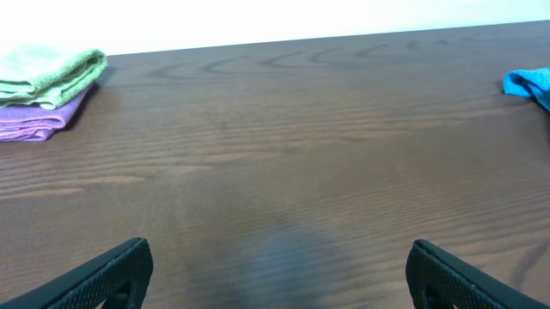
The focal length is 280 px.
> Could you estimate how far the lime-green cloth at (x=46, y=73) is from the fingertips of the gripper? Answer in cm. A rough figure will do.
41 centimeters
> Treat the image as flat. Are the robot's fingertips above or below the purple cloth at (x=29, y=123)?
below
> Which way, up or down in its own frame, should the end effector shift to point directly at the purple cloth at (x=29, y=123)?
down
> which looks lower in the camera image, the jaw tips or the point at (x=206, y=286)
the point at (x=206, y=286)
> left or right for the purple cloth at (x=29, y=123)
left
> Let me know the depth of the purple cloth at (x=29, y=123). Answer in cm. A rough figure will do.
34 centimeters
